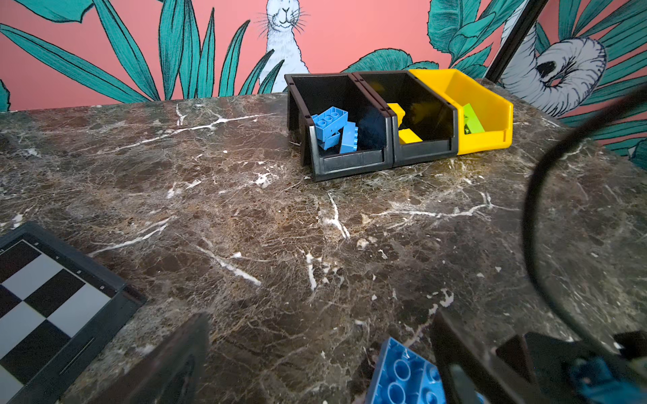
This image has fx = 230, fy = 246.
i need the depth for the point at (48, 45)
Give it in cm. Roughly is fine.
36 centimeters
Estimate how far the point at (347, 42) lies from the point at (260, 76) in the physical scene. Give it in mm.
211 millimeters
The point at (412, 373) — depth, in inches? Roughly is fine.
7 inches
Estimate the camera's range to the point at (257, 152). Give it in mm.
364 millimeters
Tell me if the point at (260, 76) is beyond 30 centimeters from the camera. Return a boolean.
true
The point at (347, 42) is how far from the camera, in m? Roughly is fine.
0.52 meters
